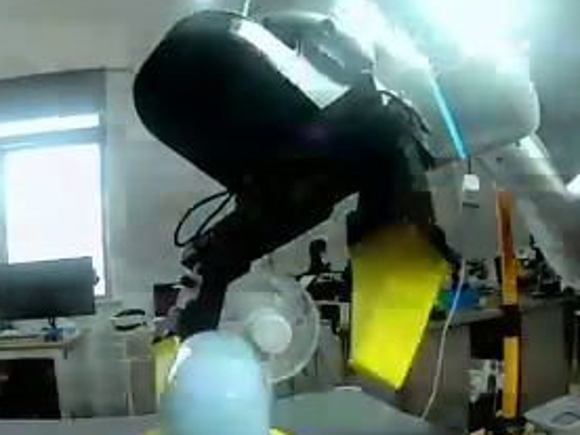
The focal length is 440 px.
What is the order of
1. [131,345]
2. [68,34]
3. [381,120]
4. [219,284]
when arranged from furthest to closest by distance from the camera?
[68,34] > [131,345] > [219,284] > [381,120]

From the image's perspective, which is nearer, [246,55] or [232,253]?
[246,55]

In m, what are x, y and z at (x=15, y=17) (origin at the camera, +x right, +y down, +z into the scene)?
(-1.501, -1.218, 2.010)

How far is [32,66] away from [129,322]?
1.842m

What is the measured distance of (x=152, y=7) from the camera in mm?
2301

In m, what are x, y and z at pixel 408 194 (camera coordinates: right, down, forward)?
(0.035, -0.007, 0.126)

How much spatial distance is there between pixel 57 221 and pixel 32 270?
19.71 inches

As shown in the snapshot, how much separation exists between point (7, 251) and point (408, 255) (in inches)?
115.26

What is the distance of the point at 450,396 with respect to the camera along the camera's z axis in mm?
1608

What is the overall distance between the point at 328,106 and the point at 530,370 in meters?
2.073

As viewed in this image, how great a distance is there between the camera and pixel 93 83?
2.674 metres

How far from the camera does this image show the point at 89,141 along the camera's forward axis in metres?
2.661

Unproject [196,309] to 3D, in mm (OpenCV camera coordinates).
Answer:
(-41, 41, 191)

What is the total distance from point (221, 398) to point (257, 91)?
12.5 centimetres

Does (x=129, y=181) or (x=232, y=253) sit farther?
(x=129, y=181)

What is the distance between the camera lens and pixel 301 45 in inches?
9.13

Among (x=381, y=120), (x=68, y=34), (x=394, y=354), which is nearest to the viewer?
(x=394, y=354)

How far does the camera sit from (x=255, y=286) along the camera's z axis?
49.05 inches

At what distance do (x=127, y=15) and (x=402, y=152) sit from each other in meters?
2.661

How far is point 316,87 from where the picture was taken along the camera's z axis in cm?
18.8

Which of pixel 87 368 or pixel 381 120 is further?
pixel 87 368

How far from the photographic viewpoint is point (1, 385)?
1.745 m

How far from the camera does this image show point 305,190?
0.639 ft
